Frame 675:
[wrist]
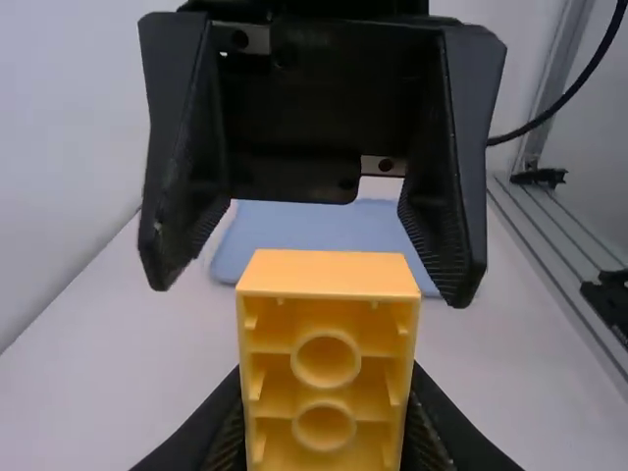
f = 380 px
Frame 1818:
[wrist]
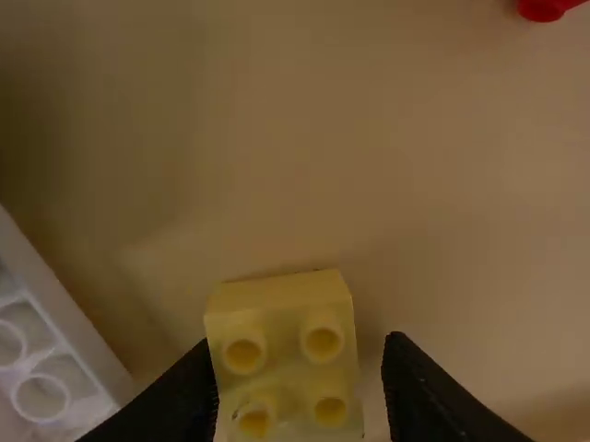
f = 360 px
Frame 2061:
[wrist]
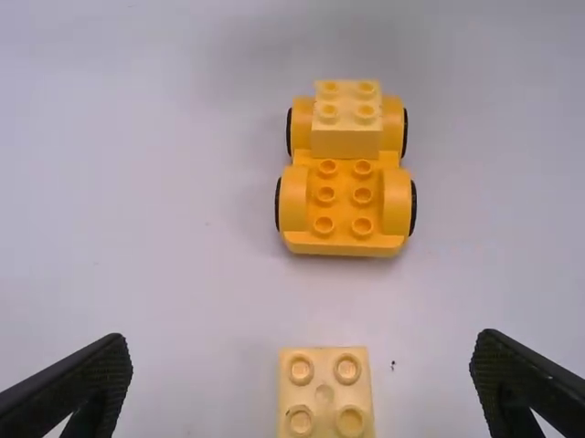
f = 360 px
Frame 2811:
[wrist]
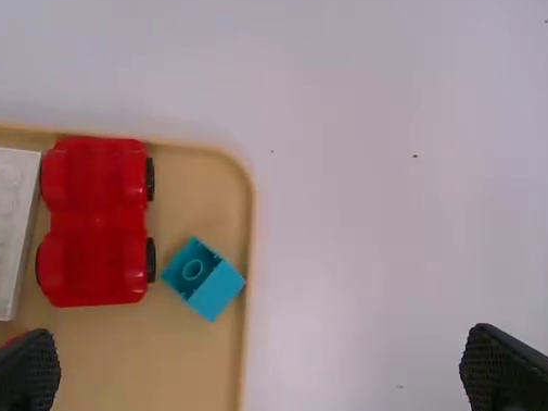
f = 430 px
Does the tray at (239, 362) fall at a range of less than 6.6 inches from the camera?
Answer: No
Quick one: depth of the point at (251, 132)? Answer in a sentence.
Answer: The camera's distance to the point at (251, 132) comes out to 11.4 inches.
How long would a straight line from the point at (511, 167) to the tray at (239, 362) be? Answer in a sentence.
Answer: The actual distance between the point at (511, 167) and the tray at (239, 362) is close to 9.7 inches.
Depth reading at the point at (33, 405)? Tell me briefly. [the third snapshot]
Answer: The depth of the point at (33, 405) is 2.4 inches.
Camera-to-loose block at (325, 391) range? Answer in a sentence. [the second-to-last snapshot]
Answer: Relative to the camera, the loose block at (325, 391) sits at a depth of 4.7 inches.
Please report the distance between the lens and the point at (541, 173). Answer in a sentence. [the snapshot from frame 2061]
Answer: Seen from the camera, the point at (541, 173) lies at a depth of 7.4 inches.
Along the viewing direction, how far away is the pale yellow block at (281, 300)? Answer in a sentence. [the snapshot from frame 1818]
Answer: The camera is separated from the pale yellow block at (281, 300) by 3.2 inches.
